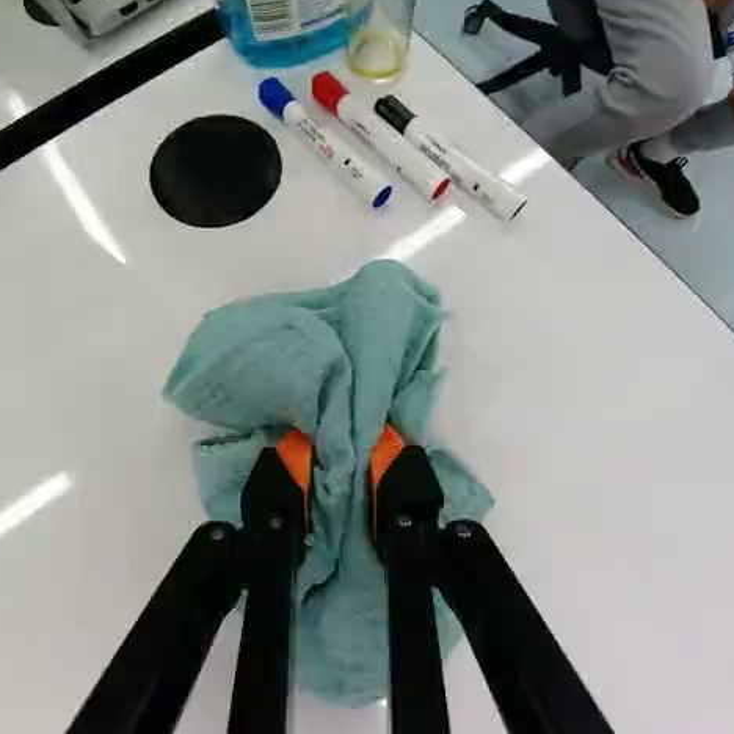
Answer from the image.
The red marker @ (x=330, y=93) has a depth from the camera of 25.1 centimetres.
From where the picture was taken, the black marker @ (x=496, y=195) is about 24.0 centimetres away.
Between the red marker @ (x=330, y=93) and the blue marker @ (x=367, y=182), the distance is 7.1 centimetres.
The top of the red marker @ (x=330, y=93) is 1.6 centimetres above the table.
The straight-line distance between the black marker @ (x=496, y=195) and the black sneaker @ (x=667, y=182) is 133.3 centimetres.
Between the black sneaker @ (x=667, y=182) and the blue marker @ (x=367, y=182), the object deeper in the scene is the black sneaker.
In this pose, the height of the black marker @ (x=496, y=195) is 1.7 centimetres.
